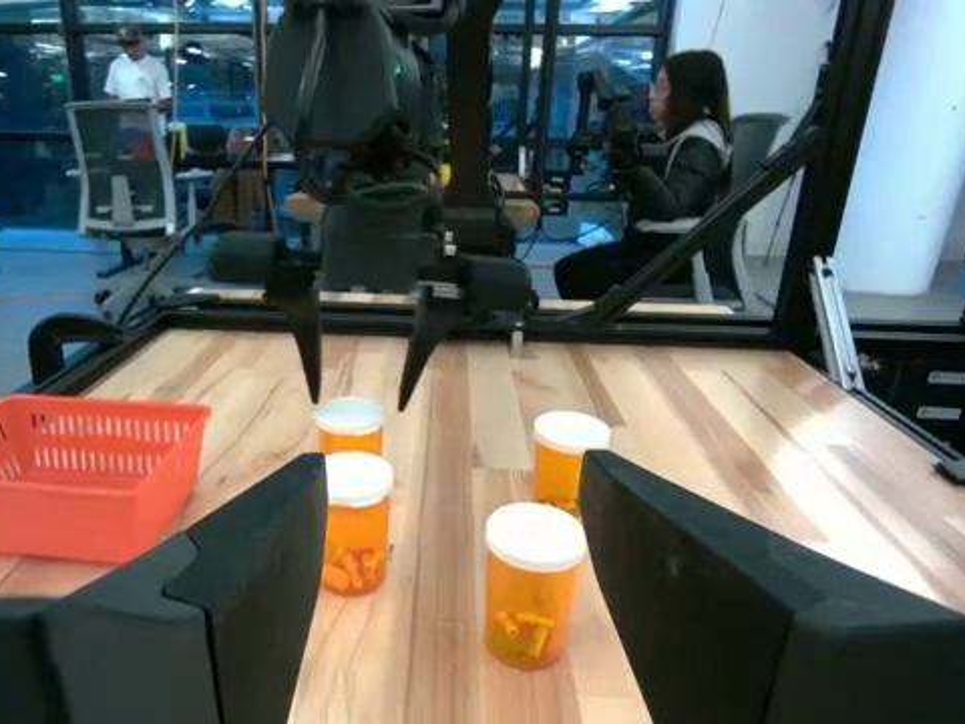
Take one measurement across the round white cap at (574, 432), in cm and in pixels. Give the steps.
True size: about 4.5 cm
Endpoints: (533, 427), (609, 438)
Apparent size = sqrt((609 - 533)^2 + (438 - 427)^2) = 77 px
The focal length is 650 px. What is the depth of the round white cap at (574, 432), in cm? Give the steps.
Distance = focal length * true size / apparent size = 650 * 4.5 / 77 = 38.0 cm
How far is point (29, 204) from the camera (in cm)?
408.3
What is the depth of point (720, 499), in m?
0.447
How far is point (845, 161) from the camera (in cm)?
65.1
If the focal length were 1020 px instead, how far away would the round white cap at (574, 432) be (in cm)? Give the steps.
Distance = focal length * true size / apparent size = 1020 * 4.5 / 77 = 59.6 cm
